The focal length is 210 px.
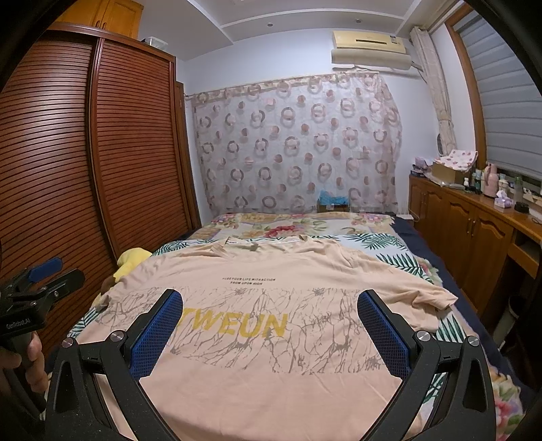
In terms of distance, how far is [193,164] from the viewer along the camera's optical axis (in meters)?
2.35

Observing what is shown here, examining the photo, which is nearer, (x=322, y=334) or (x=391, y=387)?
(x=391, y=387)

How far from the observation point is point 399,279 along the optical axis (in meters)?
0.30

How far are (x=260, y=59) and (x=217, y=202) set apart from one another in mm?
1790

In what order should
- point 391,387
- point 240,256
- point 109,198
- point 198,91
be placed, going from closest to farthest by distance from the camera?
point 391,387 < point 240,256 < point 109,198 < point 198,91

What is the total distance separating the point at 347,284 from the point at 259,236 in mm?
938

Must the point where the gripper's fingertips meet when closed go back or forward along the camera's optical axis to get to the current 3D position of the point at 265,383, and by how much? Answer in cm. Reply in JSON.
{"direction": "forward", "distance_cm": 5.4}

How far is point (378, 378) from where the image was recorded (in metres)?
0.16

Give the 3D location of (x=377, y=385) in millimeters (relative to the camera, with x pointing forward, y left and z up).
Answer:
(153, -111, -158)

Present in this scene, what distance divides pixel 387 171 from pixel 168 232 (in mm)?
2091

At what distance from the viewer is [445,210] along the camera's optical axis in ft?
4.02

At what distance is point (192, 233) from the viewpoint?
1.40 metres

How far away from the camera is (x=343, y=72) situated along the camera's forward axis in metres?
1.64

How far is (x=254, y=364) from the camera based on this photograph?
0.21 metres

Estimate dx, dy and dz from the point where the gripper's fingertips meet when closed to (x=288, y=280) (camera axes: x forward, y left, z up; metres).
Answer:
(0.228, -0.031, -0.047)

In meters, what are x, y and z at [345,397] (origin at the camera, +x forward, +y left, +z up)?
(0.151, -0.076, -0.165)

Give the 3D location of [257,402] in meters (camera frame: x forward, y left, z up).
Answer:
(0.161, 0.013, -0.172)

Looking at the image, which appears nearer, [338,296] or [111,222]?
[338,296]

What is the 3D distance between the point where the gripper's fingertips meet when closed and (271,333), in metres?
0.15

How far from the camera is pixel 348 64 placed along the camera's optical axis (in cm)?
158.5

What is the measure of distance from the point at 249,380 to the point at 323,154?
7.095 feet

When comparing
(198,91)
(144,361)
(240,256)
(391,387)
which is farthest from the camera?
(198,91)

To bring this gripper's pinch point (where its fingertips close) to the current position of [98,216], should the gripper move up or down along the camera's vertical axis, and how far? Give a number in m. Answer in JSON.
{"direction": "up", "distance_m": 0.111}

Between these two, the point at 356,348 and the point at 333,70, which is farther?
the point at 333,70

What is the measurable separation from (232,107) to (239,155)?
0.57 meters

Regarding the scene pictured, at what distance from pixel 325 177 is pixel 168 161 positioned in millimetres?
1530

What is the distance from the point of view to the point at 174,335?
0.26 metres
